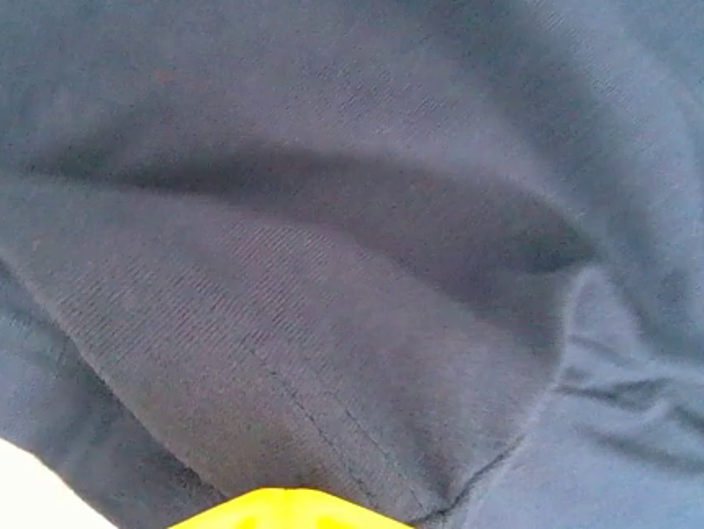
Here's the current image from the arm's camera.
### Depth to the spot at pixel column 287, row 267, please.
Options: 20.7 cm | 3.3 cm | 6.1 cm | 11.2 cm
11.2 cm

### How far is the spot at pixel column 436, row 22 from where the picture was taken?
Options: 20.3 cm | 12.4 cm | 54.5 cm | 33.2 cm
12.4 cm

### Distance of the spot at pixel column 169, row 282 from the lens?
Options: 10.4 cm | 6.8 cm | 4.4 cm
10.4 cm

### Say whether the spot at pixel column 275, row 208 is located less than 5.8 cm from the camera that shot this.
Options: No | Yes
No

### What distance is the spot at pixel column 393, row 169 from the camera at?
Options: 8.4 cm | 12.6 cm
12.6 cm

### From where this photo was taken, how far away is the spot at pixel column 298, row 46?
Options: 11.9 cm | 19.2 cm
11.9 cm

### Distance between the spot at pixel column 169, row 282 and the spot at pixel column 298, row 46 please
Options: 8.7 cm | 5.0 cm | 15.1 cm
5.0 cm

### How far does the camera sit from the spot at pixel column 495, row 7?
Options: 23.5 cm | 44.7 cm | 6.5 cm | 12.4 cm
12.4 cm

